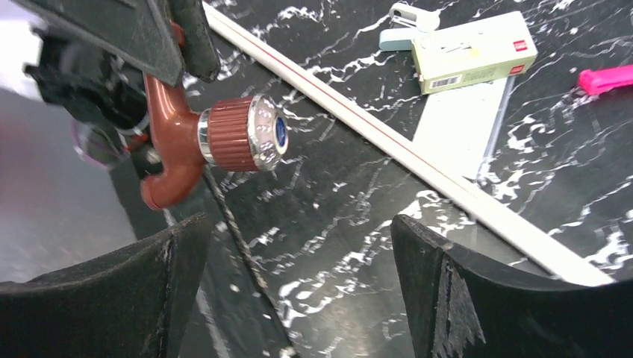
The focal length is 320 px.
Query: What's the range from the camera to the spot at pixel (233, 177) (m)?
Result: 0.410 m
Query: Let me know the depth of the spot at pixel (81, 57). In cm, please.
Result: 33.4 cm
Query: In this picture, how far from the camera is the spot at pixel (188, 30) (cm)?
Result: 16.1 cm
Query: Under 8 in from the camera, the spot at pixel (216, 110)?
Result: yes
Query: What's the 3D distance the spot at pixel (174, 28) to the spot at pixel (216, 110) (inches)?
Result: 1.7 in
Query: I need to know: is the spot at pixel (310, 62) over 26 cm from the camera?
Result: yes
